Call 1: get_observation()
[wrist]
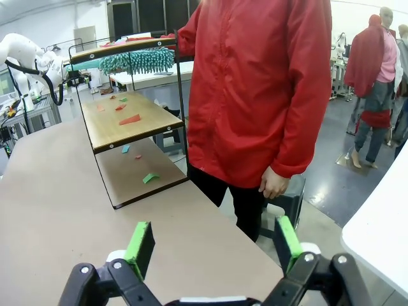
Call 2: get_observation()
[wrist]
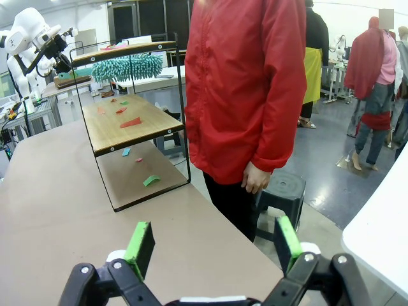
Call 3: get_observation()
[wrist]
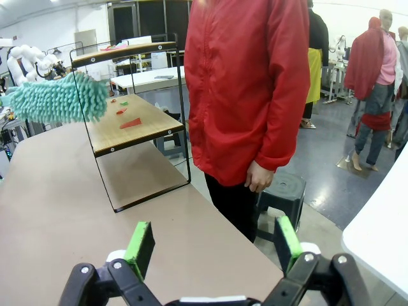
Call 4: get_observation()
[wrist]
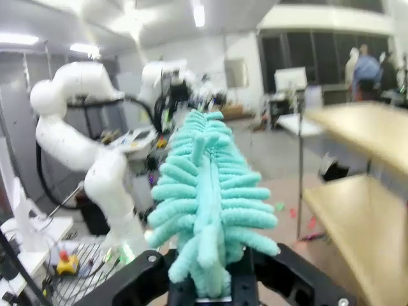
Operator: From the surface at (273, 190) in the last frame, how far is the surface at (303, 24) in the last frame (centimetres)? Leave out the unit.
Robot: 688.1
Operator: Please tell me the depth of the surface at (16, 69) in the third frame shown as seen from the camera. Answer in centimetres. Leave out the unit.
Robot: 153.8
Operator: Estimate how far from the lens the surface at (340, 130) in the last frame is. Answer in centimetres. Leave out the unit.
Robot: 28.6
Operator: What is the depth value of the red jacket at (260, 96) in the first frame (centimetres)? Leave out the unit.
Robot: 52.6
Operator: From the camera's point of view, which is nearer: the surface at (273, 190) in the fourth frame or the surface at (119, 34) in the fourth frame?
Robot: surface at (273, 190) in the fourth frame
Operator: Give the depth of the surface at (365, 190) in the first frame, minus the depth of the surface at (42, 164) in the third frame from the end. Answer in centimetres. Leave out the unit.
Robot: 95.9
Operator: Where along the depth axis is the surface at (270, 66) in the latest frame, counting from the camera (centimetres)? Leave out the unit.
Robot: 639.7
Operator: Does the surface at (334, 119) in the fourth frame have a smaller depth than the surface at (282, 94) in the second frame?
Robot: yes
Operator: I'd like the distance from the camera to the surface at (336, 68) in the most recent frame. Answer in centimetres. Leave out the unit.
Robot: 633.9
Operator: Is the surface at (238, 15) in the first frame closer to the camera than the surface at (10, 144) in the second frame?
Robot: yes
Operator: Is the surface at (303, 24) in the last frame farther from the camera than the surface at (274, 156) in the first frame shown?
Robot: yes
